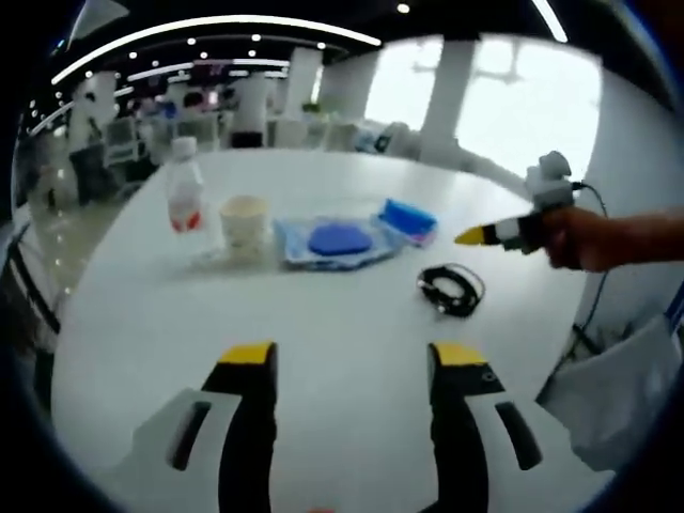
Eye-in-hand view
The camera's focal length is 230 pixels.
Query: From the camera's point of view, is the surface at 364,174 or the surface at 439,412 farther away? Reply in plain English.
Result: My answer is the surface at 364,174.
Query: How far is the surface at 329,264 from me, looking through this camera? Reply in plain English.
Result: It's about 326 mm away.
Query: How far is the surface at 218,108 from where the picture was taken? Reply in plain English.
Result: The depth is 2151 mm.
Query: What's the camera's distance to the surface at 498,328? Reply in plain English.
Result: Close to 281 mm.
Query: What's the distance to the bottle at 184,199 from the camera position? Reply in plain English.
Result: It's roughly 208 mm from the lens.
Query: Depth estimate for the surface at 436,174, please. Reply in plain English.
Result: It's about 1143 mm away.
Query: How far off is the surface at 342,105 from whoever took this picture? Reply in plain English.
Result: 4479 mm, roughly.
